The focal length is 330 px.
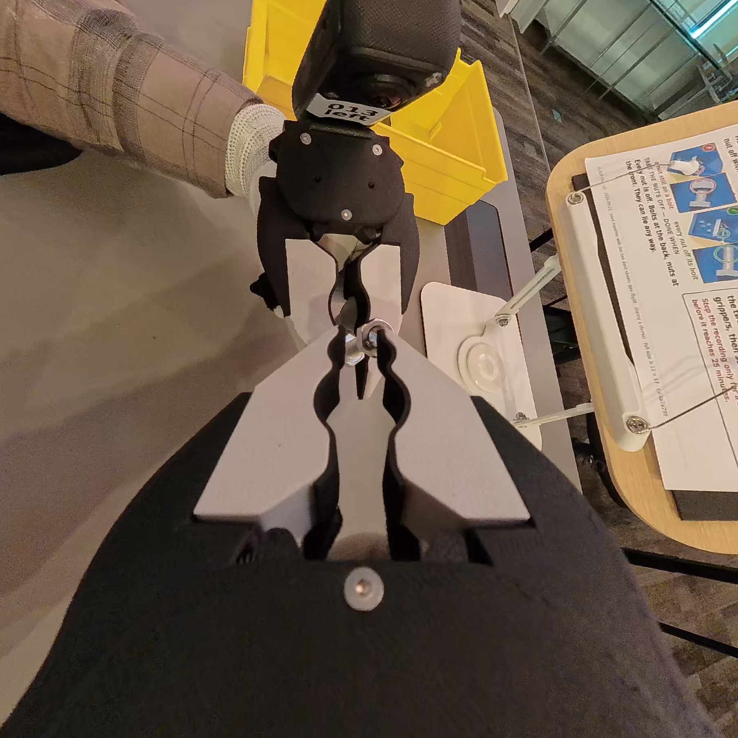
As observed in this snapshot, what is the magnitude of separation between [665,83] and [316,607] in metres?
6.782

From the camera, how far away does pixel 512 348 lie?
455 millimetres

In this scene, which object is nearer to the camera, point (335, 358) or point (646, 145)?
point (335, 358)

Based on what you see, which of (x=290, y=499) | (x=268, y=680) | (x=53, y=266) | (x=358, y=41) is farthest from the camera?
(x=53, y=266)

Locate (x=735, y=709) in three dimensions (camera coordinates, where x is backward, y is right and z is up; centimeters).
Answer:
(-214.3, 229.1, -212.7)

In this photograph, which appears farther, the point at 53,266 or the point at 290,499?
the point at 53,266

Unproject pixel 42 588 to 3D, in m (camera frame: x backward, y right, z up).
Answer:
(-0.199, -0.201, -0.135)

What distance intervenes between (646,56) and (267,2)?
6082mm

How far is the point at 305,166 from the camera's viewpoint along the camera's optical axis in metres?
0.168

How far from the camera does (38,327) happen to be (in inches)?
9.18

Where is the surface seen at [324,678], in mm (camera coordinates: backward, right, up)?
(-42, -6, -39)

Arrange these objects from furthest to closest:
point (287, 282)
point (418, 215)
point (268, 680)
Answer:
1. point (418, 215)
2. point (287, 282)
3. point (268, 680)

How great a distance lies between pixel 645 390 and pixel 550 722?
264 mm

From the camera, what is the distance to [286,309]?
172mm

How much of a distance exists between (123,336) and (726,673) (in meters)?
3.752

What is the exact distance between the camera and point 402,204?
19.2 cm

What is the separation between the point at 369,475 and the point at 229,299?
212mm

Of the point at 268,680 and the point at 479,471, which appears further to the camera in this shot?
the point at 479,471

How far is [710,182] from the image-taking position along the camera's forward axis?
0.866 feet

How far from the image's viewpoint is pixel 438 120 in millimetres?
506

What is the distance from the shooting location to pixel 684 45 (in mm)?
3923

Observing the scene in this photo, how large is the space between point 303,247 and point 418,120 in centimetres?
47.3

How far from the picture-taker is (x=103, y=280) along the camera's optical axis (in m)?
0.260
